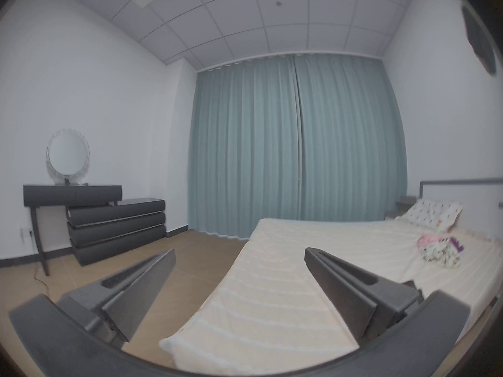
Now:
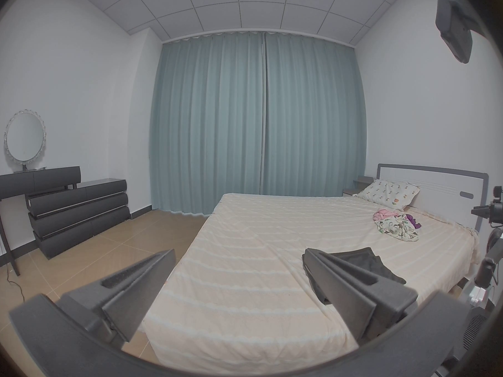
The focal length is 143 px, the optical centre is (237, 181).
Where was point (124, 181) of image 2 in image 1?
[163, 202]
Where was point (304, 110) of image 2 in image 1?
[340, 130]
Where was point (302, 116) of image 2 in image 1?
[339, 136]
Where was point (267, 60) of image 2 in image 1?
[298, 82]
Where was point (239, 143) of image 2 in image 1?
[276, 167]
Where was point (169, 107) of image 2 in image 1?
[207, 133]
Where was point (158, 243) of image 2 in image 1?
[192, 264]
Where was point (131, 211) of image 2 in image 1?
[168, 230]
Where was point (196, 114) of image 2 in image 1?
[233, 139]
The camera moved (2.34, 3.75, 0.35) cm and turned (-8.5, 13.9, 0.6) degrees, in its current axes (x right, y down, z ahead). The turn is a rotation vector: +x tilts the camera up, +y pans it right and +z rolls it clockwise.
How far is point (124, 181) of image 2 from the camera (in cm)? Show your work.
Same point in image 1: (163, 202)
Lens distortion: too large to triangulate
Estimated depth ≈ 156.6 cm
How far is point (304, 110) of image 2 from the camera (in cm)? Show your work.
Same point in image 1: (340, 130)
Lens distortion: too large to triangulate
Estimated depth ≈ 173.2 cm
